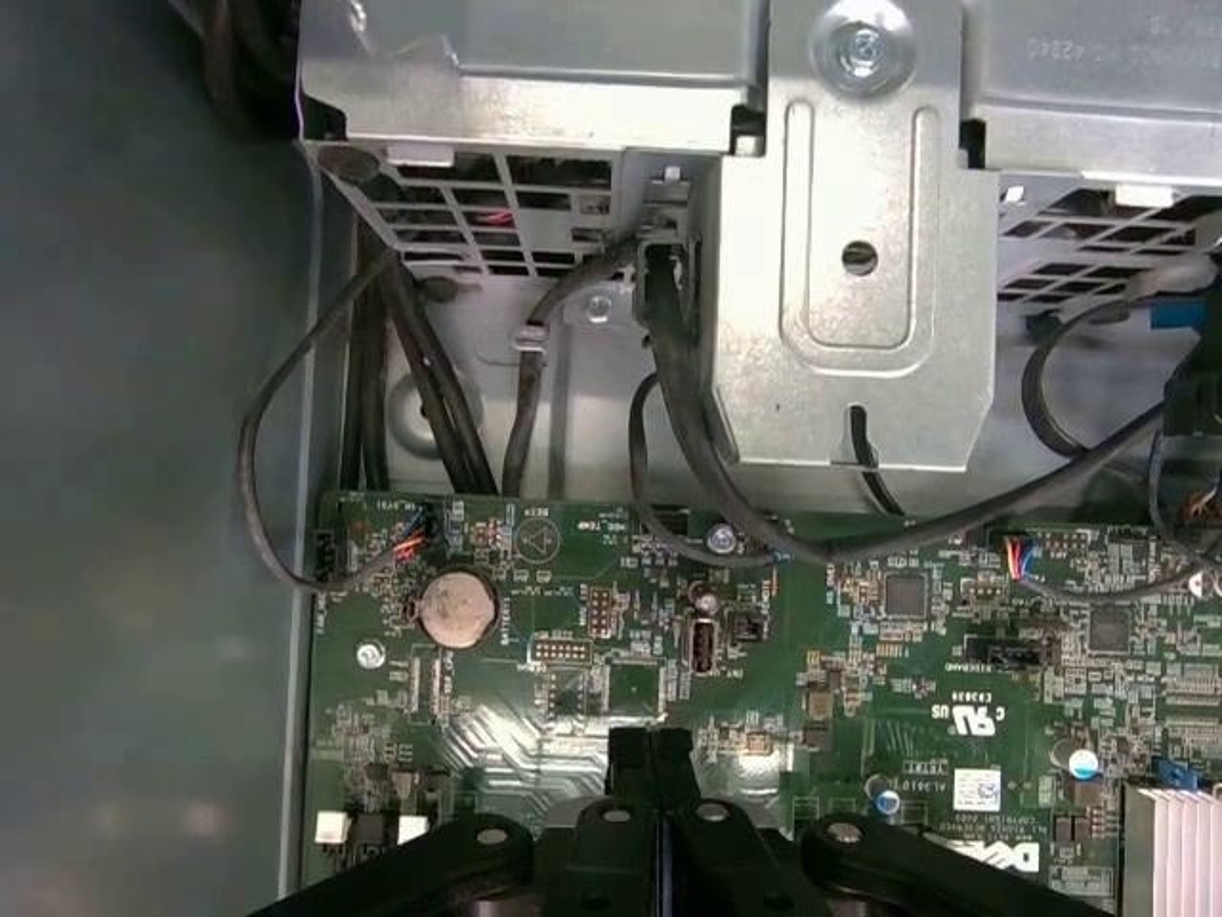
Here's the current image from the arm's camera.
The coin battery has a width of 21 mm.
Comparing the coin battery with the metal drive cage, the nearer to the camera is the metal drive cage.
